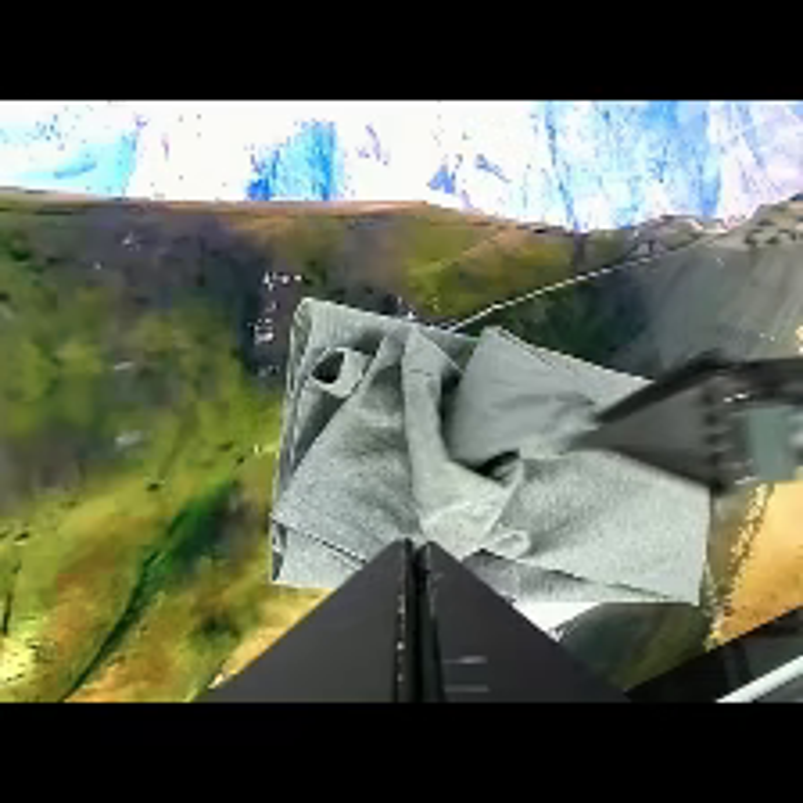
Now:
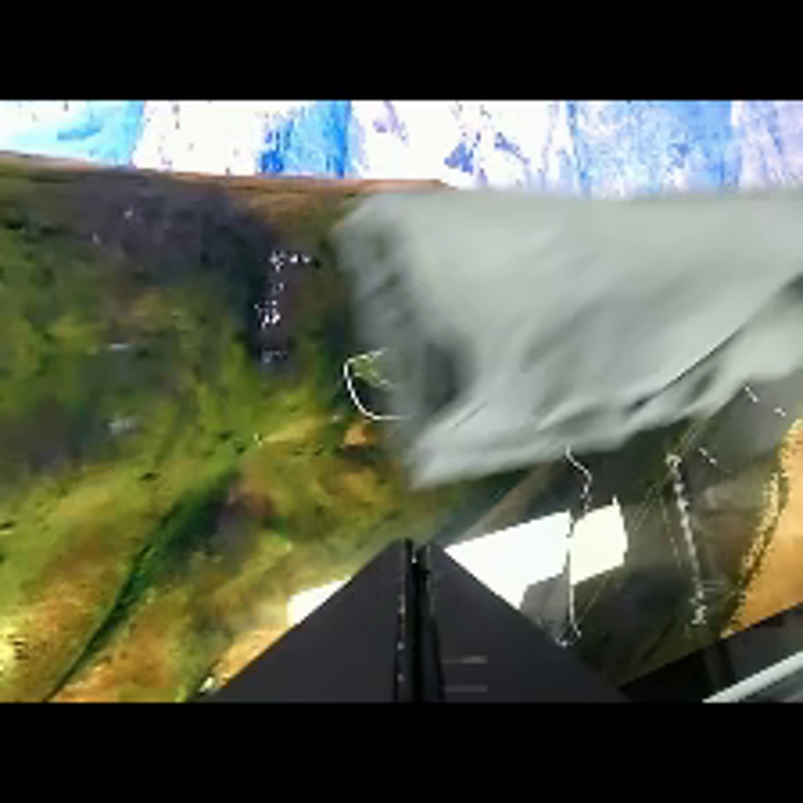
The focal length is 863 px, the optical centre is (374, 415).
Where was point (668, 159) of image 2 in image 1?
[647, 174]
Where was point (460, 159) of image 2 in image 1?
[442, 181]
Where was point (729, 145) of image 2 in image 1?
[708, 158]
